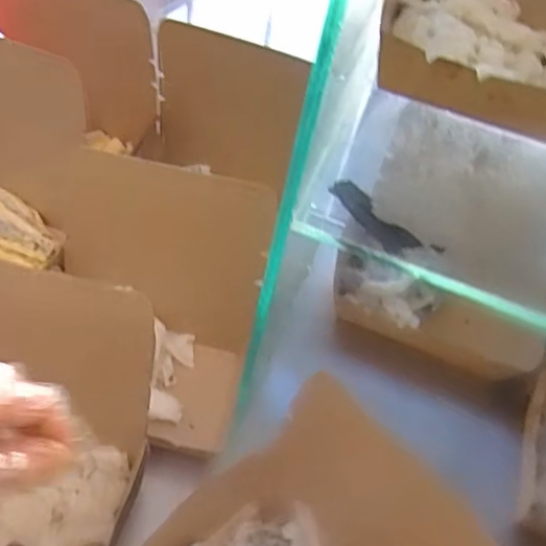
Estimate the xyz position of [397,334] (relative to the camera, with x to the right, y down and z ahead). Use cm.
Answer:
(11.9, 5.5, 62.6)

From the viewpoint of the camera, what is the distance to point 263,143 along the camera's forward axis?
673mm

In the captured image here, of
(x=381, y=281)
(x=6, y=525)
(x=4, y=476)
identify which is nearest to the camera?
(x=4, y=476)

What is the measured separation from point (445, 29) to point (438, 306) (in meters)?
0.32

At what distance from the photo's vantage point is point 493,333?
657mm

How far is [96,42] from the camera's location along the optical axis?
600mm

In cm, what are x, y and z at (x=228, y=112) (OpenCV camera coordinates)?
(-4.8, -17.4, 63.9)

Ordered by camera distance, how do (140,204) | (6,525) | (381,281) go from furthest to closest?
(381,281)
(140,204)
(6,525)

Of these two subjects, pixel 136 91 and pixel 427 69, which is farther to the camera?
pixel 136 91

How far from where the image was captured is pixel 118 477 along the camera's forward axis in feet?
1.59

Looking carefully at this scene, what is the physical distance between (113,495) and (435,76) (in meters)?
0.38

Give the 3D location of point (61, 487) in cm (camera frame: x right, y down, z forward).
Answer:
(-15.3, 15.0, 45.9)

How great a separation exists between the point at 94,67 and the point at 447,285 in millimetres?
467

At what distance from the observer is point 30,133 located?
55.8 centimetres

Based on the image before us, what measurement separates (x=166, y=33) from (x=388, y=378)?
0.40 metres

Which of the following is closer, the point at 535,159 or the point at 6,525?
the point at 535,159

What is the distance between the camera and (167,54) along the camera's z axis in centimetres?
57.6

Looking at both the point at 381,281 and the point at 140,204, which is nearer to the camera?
the point at 140,204

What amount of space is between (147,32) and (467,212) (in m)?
0.37

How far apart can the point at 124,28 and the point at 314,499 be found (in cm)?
44.6

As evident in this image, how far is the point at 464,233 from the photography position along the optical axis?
0.35m

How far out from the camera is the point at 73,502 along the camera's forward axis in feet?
1.52

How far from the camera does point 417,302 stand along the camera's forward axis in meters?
0.64
